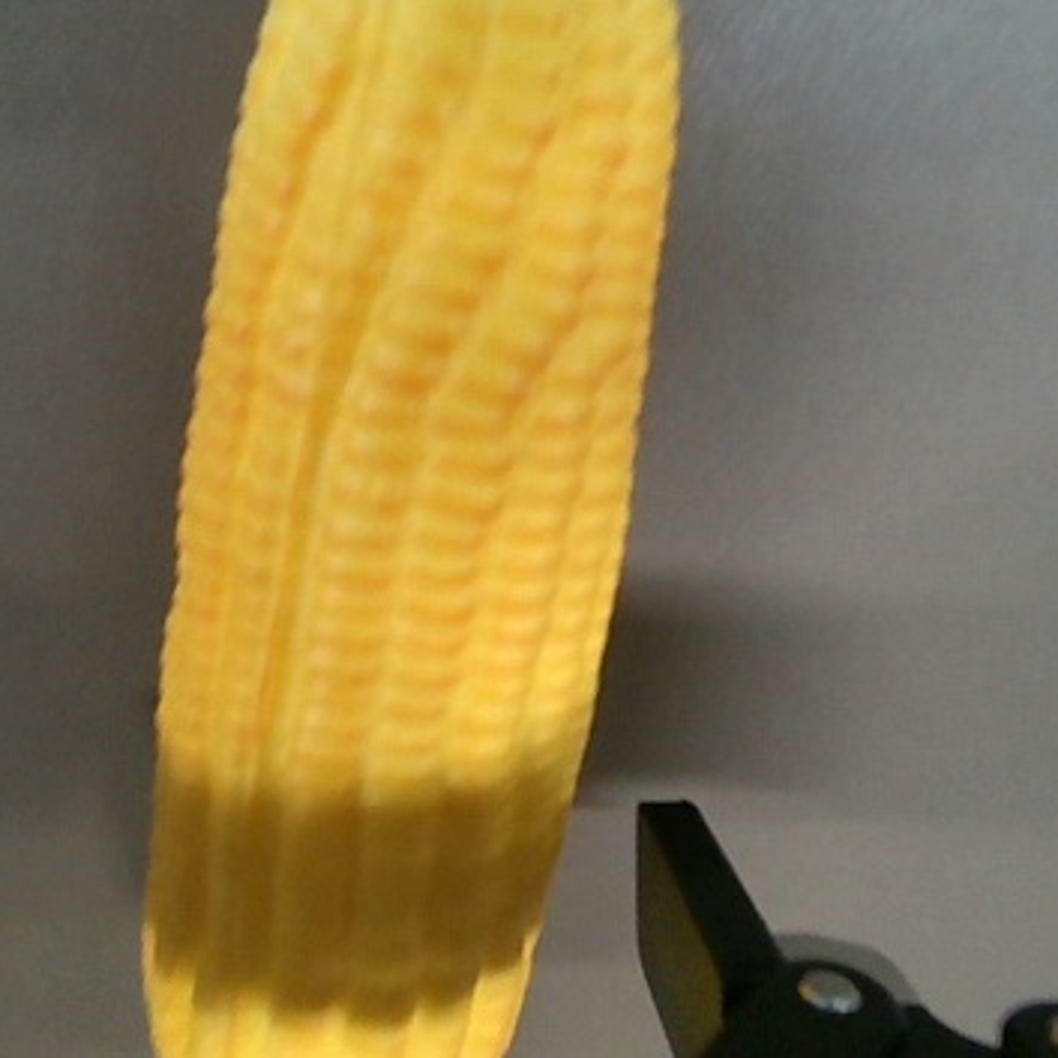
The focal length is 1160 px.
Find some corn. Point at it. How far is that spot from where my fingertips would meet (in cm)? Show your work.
Where the fingertips would meet: pixel (299, 819), depth ≈ 16.4 cm
Corn: pixel (424, 424), depth ≈ 10.7 cm
Forward = object depth − fingertip depth = 10.7 − 16.4 = -5.7 cm
Right of the fingertips ≈ 1.5 cm
Down from the fingertips ≈ -5.7 cm
Total distance = √(forward² + right² + down²) = √((-5.7)² + 1.5² + (-5.7)²) = 8.2 cm
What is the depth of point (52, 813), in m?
0.180
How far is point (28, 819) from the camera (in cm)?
18.1
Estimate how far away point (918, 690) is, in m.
0.161
